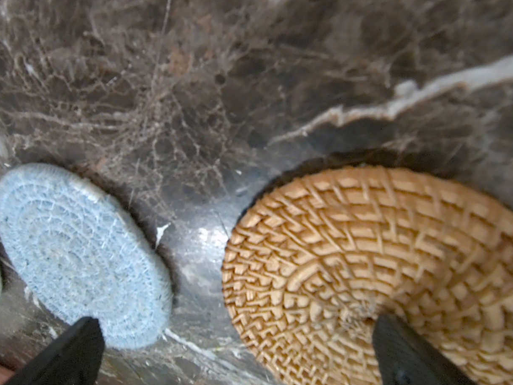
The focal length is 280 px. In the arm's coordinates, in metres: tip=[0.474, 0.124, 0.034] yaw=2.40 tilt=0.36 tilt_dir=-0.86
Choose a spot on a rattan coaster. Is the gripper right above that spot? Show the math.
Rattan coaster: at (403, 269)
Where the gripper would land: (253, 292)
Offset right in the image ≈ 0.046 m
Offset up in the image ≈ 0.026 m
Image right, in the arm's axes = (cos(yaw), sin(yaw)) = (cos(2.40), sin(2.40)) = (-0.737, 0.675)
Image up, in the arm's axes = (-sin(yaw), cos(yaw)) = (-0.675, -0.737)
Move = offset right · image right + offset up · image up = 0.046 · (-0.737, 0.675) + 0.026 · (-0.675, -0.737) = (-0.051, 0.012) m
Goal = tip + move = (0.474, 0.124) + (-0.051, 0.012) = (0.423, 0.136) m
Length of the move = √((-0.051)² + 0.012²) = 0.052 m
Lined up (within 0.02 m)? 0.052 ≥ 0.02, so no
